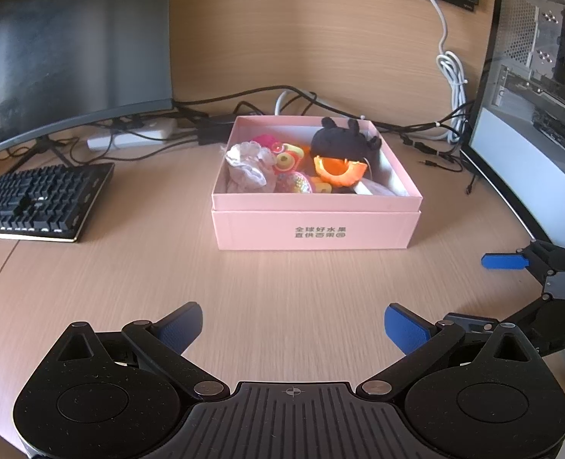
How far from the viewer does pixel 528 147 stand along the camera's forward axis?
0.285 meters

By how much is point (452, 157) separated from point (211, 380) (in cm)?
54.6

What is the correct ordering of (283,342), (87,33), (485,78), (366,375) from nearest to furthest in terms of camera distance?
(366,375) → (283,342) → (87,33) → (485,78)

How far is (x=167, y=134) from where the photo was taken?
475 millimetres

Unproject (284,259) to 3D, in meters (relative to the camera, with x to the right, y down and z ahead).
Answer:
(0.001, 0.030, 0.281)

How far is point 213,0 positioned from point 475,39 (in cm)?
48.9

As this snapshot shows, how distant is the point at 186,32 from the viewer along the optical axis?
397 millimetres

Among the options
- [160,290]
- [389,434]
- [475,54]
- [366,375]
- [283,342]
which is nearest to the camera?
[389,434]

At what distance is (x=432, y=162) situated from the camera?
0.434 meters

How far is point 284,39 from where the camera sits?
16.28 inches

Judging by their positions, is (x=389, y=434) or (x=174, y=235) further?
(x=174, y=235)

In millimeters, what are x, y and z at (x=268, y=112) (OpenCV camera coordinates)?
(-27, -215, 496)

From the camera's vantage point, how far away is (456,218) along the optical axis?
335 mm

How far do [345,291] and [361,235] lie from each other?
0.058 metres

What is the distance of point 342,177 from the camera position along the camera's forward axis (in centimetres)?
30.0

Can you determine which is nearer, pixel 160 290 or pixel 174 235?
pixel 160 290

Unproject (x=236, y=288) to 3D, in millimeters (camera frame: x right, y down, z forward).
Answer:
(-42, 53, 254)

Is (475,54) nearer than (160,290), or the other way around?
(160,290)

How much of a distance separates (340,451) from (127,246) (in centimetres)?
31.0

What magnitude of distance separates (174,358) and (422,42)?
0.571 m

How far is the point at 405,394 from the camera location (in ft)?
0.193

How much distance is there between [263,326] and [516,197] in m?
0.397

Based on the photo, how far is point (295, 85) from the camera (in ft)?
1.535
